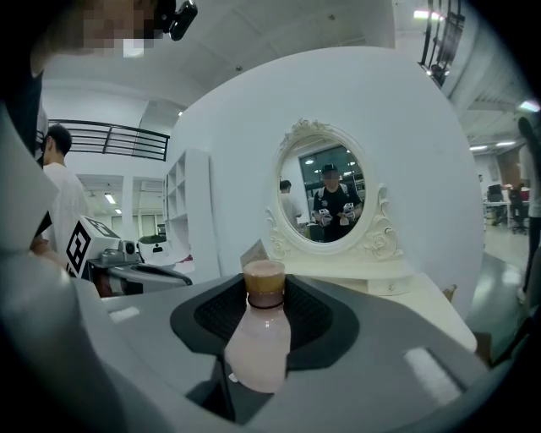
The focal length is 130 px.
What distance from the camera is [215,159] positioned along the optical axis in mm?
1142

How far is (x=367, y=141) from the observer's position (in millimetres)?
442

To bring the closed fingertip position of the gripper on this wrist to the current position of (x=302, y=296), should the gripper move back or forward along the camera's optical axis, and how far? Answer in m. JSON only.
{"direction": "back", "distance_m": 0.032}

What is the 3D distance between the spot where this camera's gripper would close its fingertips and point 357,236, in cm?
55.0

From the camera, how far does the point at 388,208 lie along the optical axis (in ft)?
1.37

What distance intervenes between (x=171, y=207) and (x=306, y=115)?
1.66 metres

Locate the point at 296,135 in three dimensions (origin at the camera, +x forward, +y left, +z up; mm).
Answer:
(618, -139, 426)

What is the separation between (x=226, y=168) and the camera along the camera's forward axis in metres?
1.04

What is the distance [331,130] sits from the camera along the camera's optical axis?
512 millimetres

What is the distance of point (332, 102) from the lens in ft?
1.64

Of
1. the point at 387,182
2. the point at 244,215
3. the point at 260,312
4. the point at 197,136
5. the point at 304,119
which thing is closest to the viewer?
the point at 260,312

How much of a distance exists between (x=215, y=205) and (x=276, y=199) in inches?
27.65

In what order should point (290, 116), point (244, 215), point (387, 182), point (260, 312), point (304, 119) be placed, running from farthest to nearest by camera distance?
point (244, 215)
point (290, 116)
point (304, 119)
point (387, 182)
point (260, 312)

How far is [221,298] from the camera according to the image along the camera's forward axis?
0.07 m

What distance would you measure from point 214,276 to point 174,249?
0.73 meters

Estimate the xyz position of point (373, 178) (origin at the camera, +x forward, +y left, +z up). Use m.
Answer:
(0.445, -0.435, 0.152)

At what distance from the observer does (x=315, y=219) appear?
63.1 cm

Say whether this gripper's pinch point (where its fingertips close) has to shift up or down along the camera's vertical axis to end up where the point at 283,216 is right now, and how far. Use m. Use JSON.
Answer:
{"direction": "up", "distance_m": 0.040}

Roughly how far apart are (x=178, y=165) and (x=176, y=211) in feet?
1.75

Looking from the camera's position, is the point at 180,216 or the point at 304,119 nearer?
the point at 304,119

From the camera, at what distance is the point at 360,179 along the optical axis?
494mm

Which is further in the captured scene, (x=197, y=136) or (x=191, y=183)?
(x=197, y=136)

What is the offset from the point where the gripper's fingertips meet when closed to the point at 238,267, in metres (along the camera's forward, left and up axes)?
(0.902, 0.258, -0.392)

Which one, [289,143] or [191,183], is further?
[191,183]

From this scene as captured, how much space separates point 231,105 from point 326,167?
46.10 inches

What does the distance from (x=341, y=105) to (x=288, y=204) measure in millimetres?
605

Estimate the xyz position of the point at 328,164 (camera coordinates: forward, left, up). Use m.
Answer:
(0.577, -0.287, 0.249)
